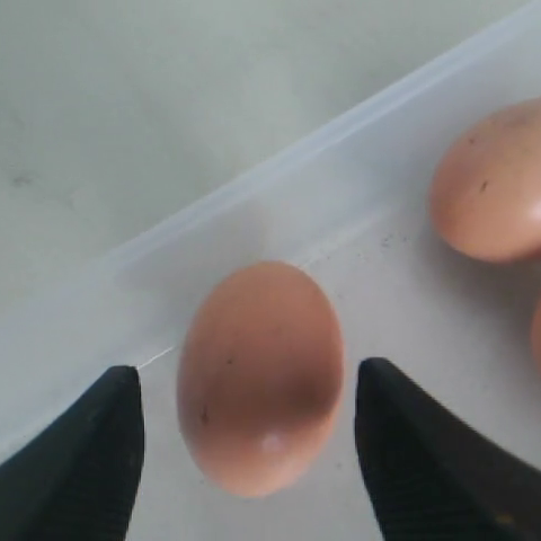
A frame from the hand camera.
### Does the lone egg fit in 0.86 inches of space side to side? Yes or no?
No.

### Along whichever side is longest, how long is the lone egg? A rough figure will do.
2 inches.

